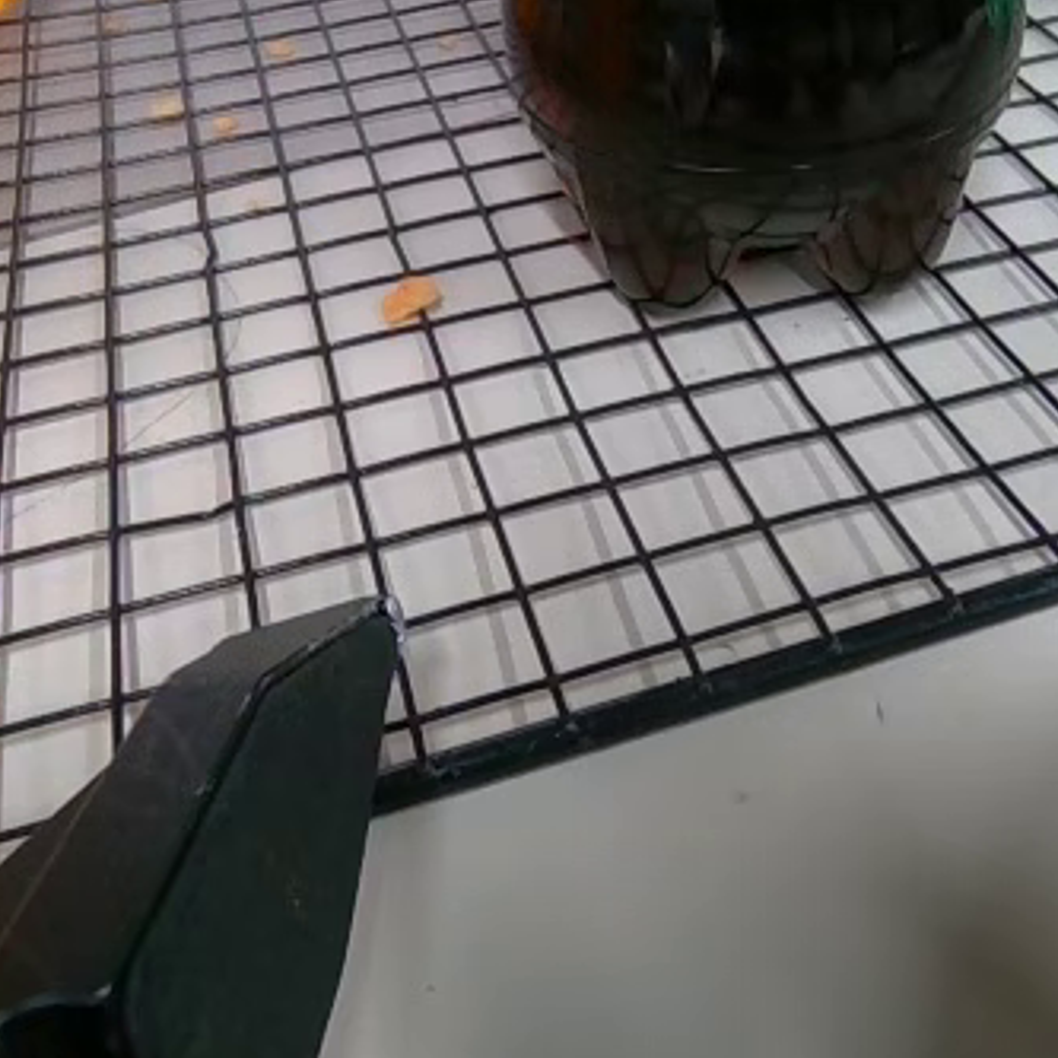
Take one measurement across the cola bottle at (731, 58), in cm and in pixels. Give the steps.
Real size ~ 5.9 cm
Opposite edges: (513, 58), (1015, 58)
Size in pixels = 1015 - 513 = 502 px
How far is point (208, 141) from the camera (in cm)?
20.0
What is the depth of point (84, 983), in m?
0.059
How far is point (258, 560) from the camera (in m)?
0.130
